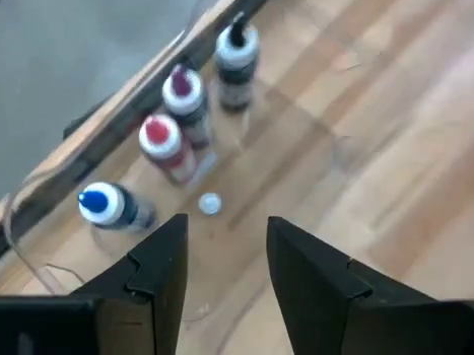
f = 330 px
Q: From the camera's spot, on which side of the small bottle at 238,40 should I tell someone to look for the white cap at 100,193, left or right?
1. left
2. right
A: 1. left
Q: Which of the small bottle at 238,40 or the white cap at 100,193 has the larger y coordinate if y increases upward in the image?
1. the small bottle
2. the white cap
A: 1. the small bottle
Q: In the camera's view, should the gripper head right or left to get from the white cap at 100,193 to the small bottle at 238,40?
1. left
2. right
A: 2. right
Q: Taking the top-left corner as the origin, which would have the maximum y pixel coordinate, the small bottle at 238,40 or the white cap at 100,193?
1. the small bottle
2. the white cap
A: 2. the white cap
